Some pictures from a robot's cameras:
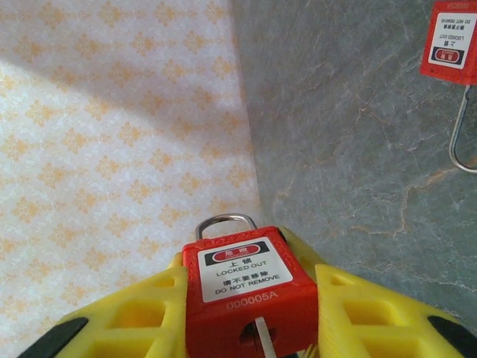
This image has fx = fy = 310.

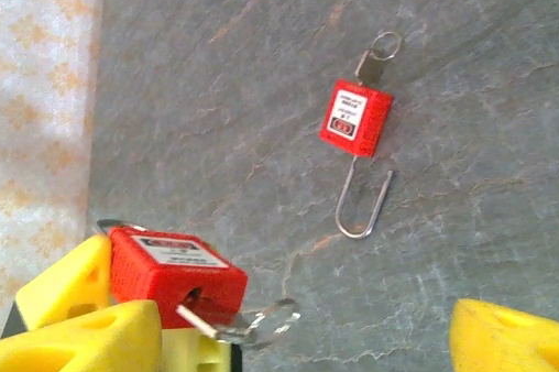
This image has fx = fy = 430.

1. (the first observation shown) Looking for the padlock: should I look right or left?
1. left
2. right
2
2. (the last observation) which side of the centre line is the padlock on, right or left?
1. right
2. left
2
